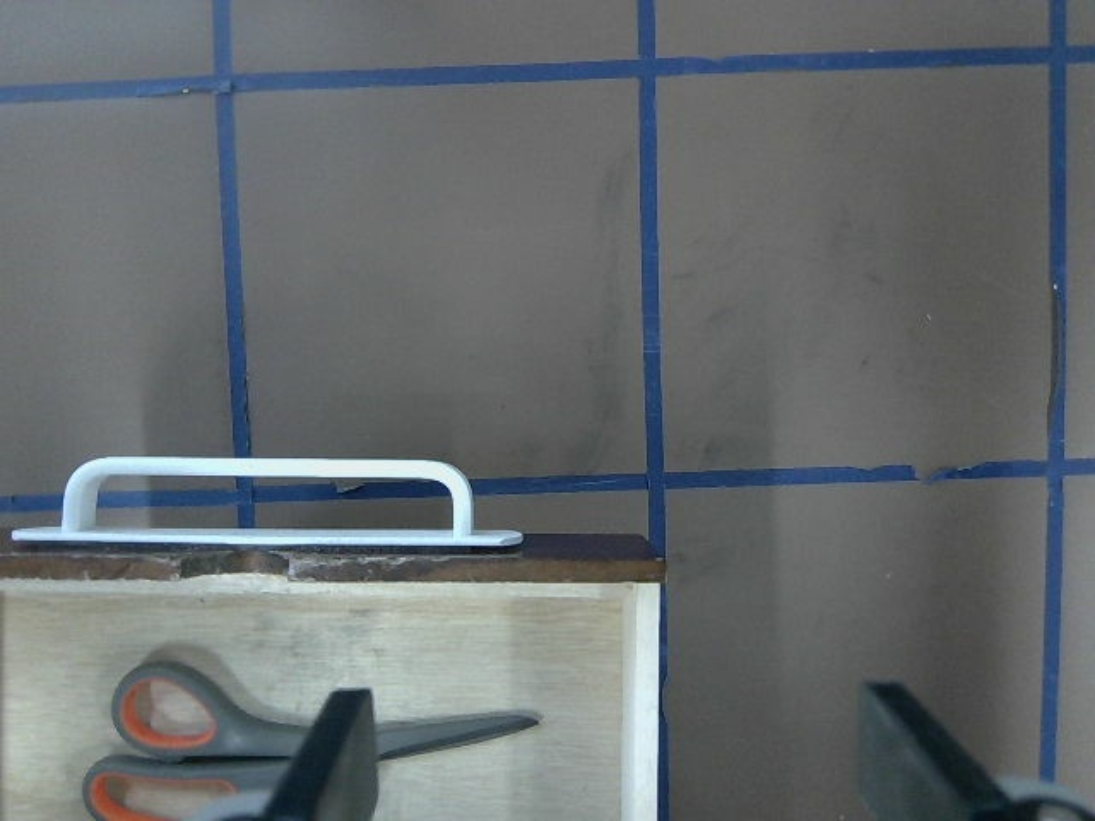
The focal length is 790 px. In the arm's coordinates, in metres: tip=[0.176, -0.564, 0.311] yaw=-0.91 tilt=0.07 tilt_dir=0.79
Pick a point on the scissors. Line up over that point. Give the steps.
Scissors: pixel (214, 751)
Spot straight below the gripper: (588, 562)
Gap right in the picture ≈ -0.164 m
Gap up in the picture ≈ -0.093 m
Picture right, in the arm's axes = (cos(yaw), sin(yaw)) = (cos(-0.91), sin(-0.91)) = (0.614, -0.790)
Picture up, in the arm's axes = (-sin(yaw), cos(yaw)) = (0.790, 0.614)
Move = gap right × picture right + gap up × picture up = -0.164 × (0.614, -0.790) + (-0.093) × (0.790, 0.614) = (-0.174, 0.072) m
Target = tip + move = (0.176, -0.564) + (-0.174, 0.072) = (0.002, -0.492) m
Distance to move = √((-0.174)² + 0.072²) = 0.188 m
Already lined up (within 0.02 m)? 0.188 ≥ 0.02, so no
